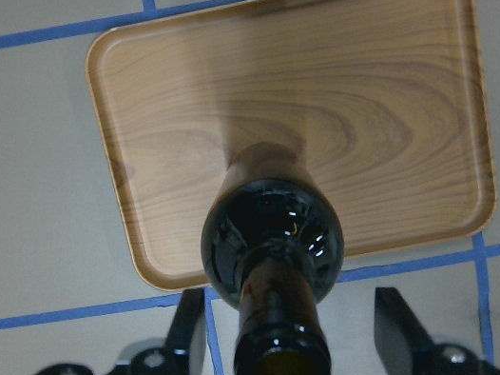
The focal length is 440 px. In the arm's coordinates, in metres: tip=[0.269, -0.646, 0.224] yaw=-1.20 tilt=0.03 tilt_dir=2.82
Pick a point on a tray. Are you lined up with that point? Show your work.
Tray: at (356, 73)
Going straight down, the gripper lands at: (288, 310)
Offset right in the picture ~ 0.067 m
Offset up in the picture ~ 0.094 m
Picture right, in the arm's axes = (cos(yaw), sin(yaw)) = (cos(-1.20), sin(-1.20)) = (0.362, -0.932)
Picture up, in the arm's axes = (-sin(yaw), cos(yaw)) = (0.932, 0.362)
Move = offset right * picture right + offset up * picture up = 0.067 * (0.362, -0.932) + 0.094 * (0.932, 0.362) = (0.112, -0.028) m
New position = tip + move = (0.269, -0.646) + (0.112, -0.028) = (0.381, -0.674) m
Distance to move = sqrt(0.112**2 + (-0.028)**2) = 0.115 m
Lined up (within 0.02 m)? 0.115 >= 0.02, so no
